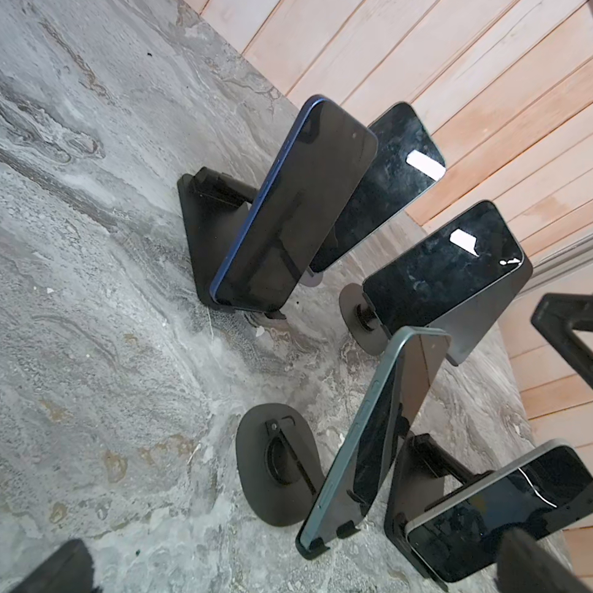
Query: Hey, quick one: is the black stand at (422, 470) or the phone stand at (279, 468) closer to the gripper's fingertips?
Result: the phone stand
Query: Can you tell me whether the dark phone at (549, 490) or the blue-edged phone at (328, 148) is closer to the gripper's fingertips?
Result: the blue-edged phone
